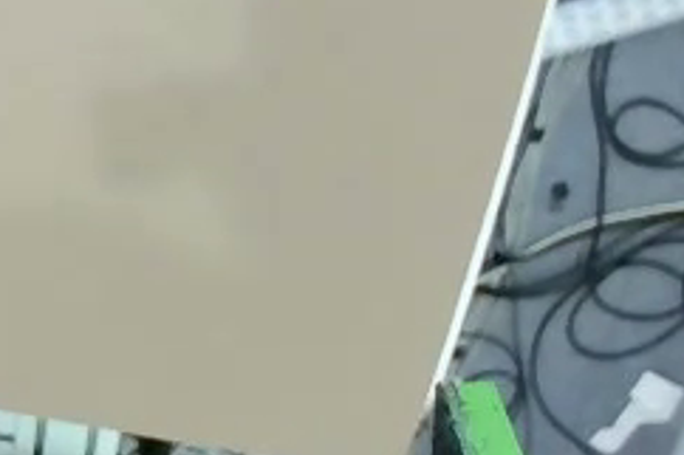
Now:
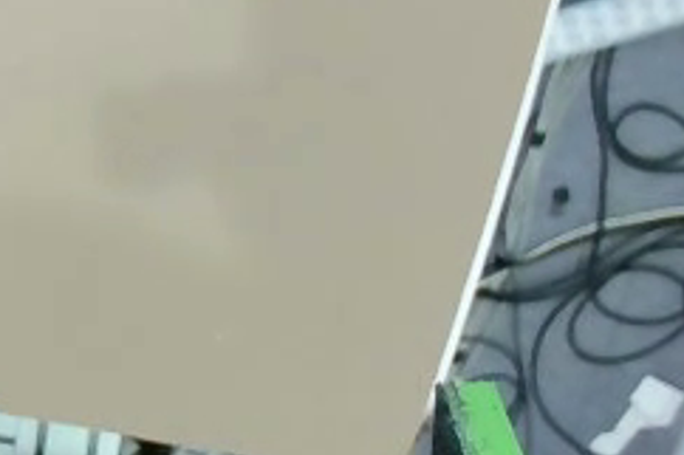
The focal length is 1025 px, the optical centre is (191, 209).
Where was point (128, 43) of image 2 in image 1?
[125, 39]
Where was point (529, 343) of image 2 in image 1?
[529, 339]
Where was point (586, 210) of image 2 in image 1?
[585, 205]
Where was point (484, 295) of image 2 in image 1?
[483, 291]
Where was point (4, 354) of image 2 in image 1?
[2, 351]
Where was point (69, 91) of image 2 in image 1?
[66, 87]
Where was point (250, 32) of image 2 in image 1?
[247, 27]
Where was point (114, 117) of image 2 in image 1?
[111, 112]
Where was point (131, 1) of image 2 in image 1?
out of view
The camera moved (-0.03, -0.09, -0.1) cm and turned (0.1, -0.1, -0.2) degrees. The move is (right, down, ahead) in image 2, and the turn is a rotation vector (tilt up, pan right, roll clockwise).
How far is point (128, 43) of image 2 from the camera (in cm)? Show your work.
Match in image 1: (125, 39)
Lens distortion: small
Without the rotation = (125, 39) rotated by (-0.1, 0.1, 0.2) degrees = (127, 41)
Parallax in y = 41 - 43 = -2 px, too small to triangulate
Depth by eye: about 36.1 cm
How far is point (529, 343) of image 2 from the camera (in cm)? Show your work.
Match in image 1: (529, 339)
Lens distortion: too large to triangulate
Depth by eye: about 125.5 cm
